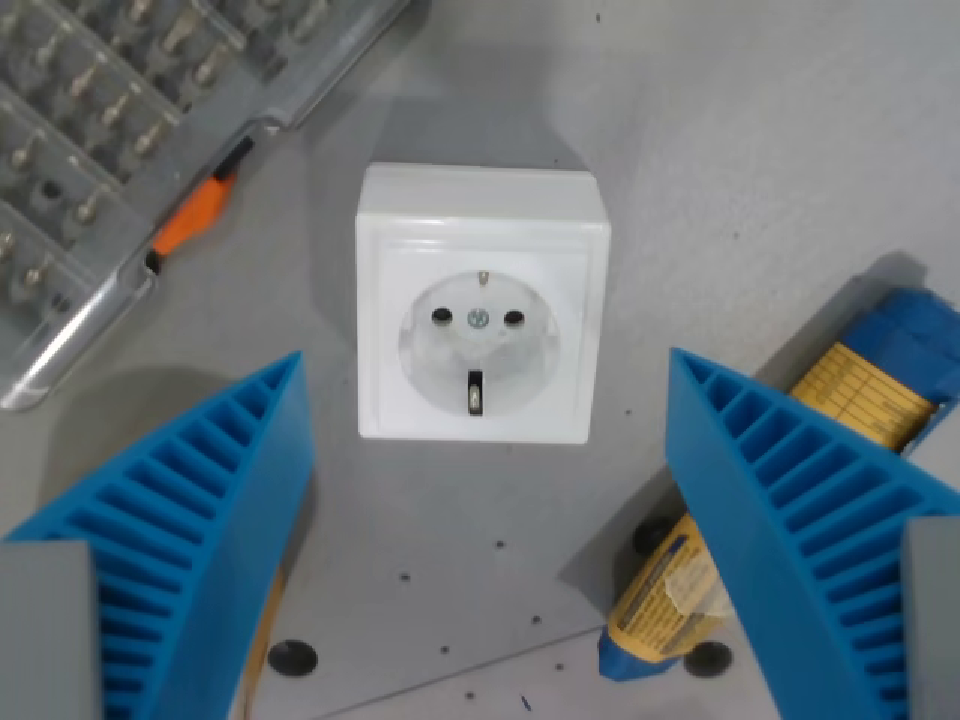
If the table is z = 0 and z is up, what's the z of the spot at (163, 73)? 0.7 inches
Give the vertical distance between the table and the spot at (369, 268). 1.8 inches
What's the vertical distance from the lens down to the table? 9.9 inches
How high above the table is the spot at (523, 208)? 1.4 inches
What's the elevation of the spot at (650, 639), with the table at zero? 1.3 inches
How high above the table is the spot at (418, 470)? 0.0 inches
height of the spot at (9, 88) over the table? 0.7 inches
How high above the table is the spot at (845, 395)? 0.9 inches
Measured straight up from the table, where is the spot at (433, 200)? 1.3 inches
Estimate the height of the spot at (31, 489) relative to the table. 0.0 inches
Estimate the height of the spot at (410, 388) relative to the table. 1.9 inches
